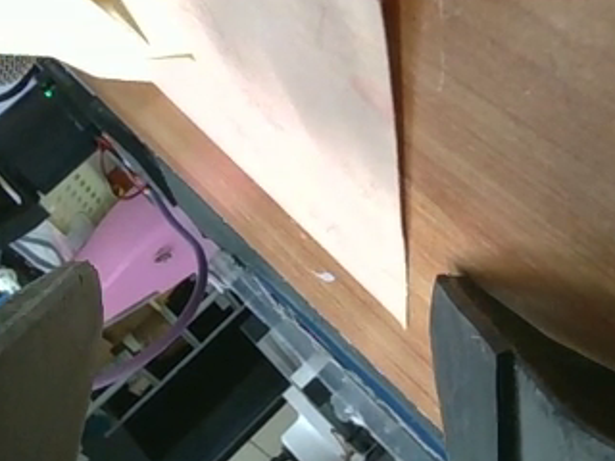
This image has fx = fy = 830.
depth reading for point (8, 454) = 0.103 meters
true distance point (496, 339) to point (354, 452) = 1.068 meters
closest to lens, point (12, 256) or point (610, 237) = Point (610, 237)
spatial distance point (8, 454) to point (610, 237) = 0.076 meters
